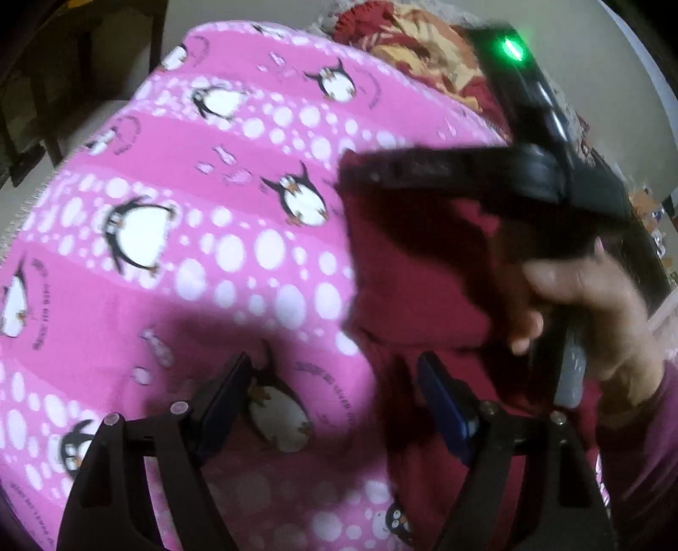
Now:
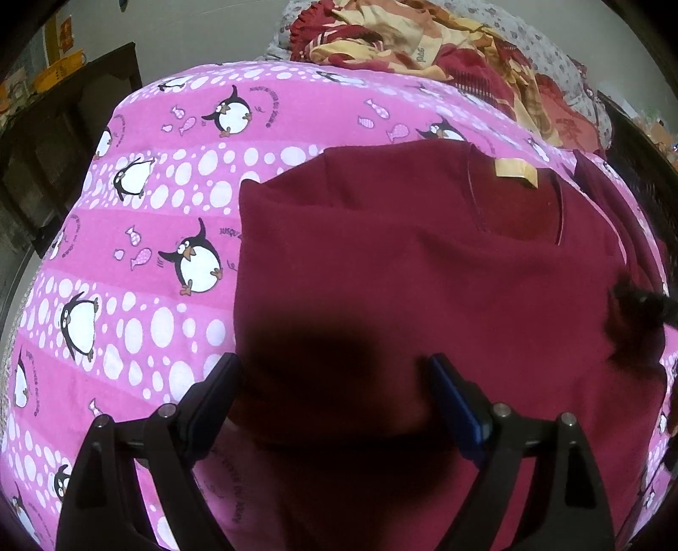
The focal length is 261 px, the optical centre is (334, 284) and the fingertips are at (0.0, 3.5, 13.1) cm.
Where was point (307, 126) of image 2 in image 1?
[401, 120]
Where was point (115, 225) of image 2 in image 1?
[197, 139]
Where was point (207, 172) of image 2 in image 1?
[308, 123]
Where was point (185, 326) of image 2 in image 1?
[294, 252]
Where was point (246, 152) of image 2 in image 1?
[347, 121]
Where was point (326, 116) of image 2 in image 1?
[415, 119]
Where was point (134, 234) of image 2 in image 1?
[225, 153]
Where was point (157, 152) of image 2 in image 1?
[250, 86]
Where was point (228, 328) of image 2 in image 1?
[340, 262]
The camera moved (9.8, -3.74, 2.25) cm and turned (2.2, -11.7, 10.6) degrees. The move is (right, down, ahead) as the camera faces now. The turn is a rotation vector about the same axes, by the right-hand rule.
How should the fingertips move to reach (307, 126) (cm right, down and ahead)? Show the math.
Same point in image 1: (401, 120)
Lens distortion: too large to triangulate
Estimated depth ≈ 18.0 cm
Right of the camera ≈ -2.1 cm
Down from the camera ≈ -12.6 cm
Offset = (right, down, depth) - fingertips = (-2.1, -12.6, 18.0) - (0.0, 3.5, 13.1) = (-2.1, -16.1, 4.9) cm
Between the fingers? no
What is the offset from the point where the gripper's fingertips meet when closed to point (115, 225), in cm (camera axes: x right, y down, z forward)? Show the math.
Same point in image 1: (197, 139)
Lens distortion: too large to triangulate
Estimated depth ≈ 16.1 cm
Right of the camera ≈ -18.8 cm
Down from the camera ≈ -5.1 cm
Offset = (right, down, depth) - fingertips = (-18.8, -5.1, 16.1) - (0.0, 3.5, 13.1) = (-18.8, -8.6, 3.0) cm
Between the fingers? no
